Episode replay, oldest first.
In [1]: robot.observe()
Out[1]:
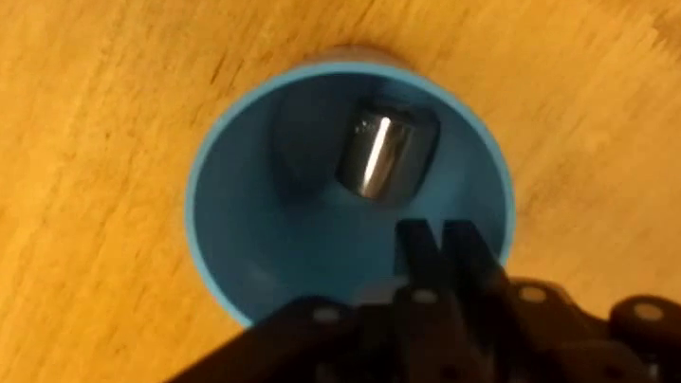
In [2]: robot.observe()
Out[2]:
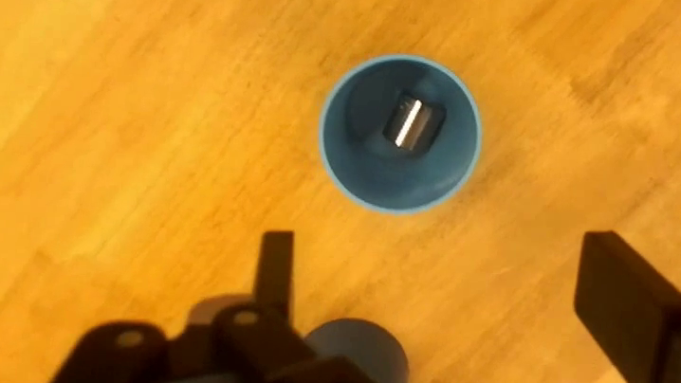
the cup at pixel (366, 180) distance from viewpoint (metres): 0.385
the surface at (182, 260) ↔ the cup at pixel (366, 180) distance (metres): 0.143
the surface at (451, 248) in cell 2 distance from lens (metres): 0.435
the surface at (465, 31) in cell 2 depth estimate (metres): 0.398
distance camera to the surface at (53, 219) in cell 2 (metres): 0.448
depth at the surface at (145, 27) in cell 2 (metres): 0.409
